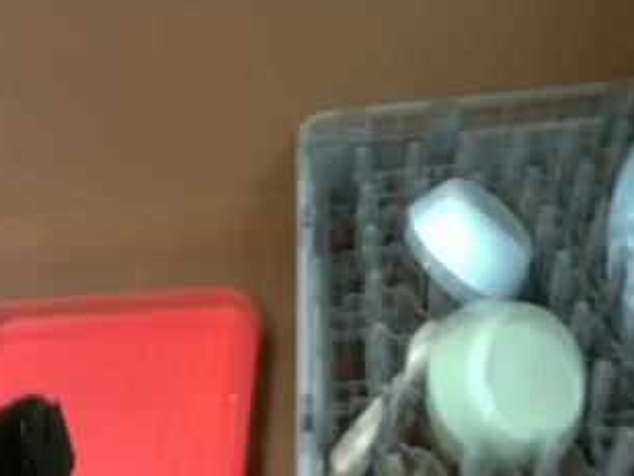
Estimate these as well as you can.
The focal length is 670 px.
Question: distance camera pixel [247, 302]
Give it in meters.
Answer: 0.645 m

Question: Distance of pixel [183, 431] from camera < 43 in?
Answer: yes

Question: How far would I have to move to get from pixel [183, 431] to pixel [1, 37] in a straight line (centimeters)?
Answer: 38.9 cm

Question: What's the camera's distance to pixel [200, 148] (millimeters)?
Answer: 727 mm

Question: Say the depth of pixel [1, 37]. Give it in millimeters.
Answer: 618 mm

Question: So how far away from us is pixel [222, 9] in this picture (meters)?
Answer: 0.601 m

